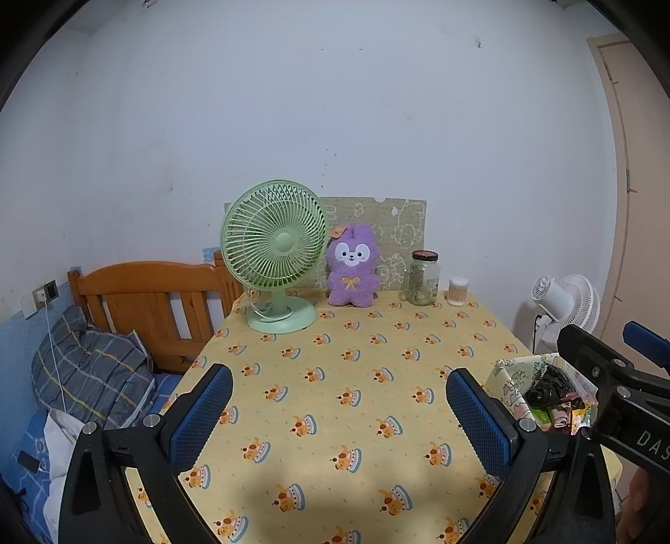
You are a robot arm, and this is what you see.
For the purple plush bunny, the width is 12.2 cm.
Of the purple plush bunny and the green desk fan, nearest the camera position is the green desk fan.
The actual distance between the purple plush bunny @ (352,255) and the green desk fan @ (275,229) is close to 26.4 cm.
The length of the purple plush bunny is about 21.5 cm.
